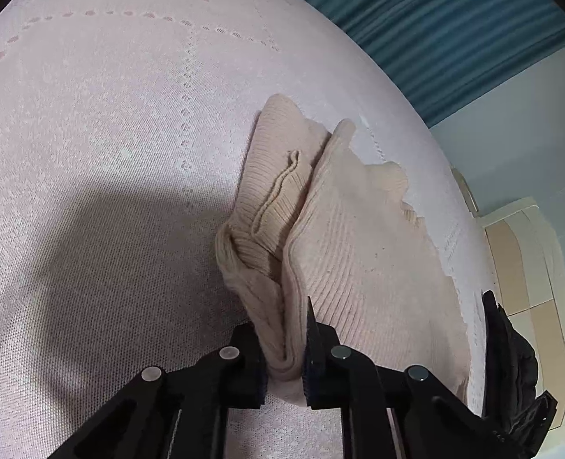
Prompt: Camera-wise, the spot at [143, 105] or the spot at [317, 209], which is closer?
Response: The spot at [143, 105]

Prompt: Report the depth value at the spot at [353, 195]. Use cm.
Response: Approx. 21.5 cm

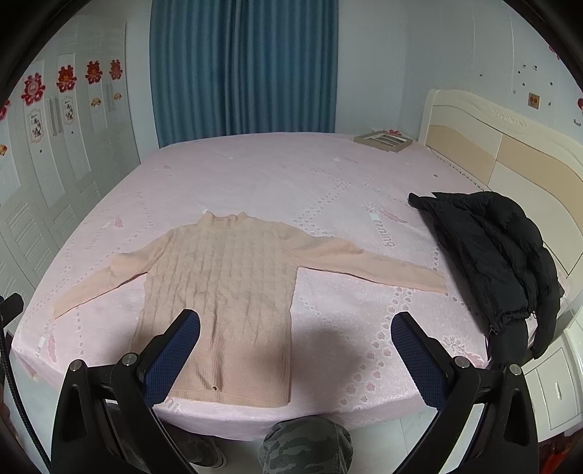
Prompt: Camera-wise, the spot at [192, 387] or the spot at [310, 138], which is closer?
Response: The spot at [192, 387]

Prompt: Report the depth value at the spot at [247, 216]. Use cm.
Response: Approx. 64.3 cm

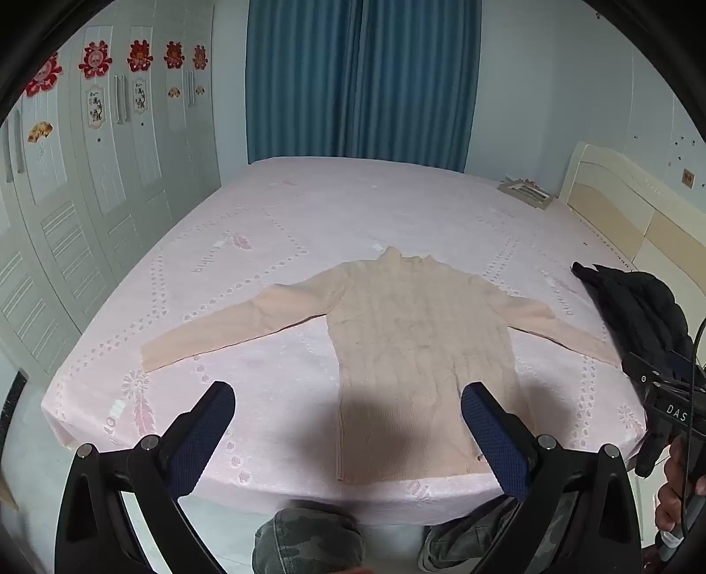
Prompt: Camera-wise, the spot at [540, 179] or the spot at [552, 396], which is closer?
Response: The spot at [552, 396]

Prompt: Report the depth value at the spot at [278, 83]. Use cm.
Response: Approx. 154.8 cm

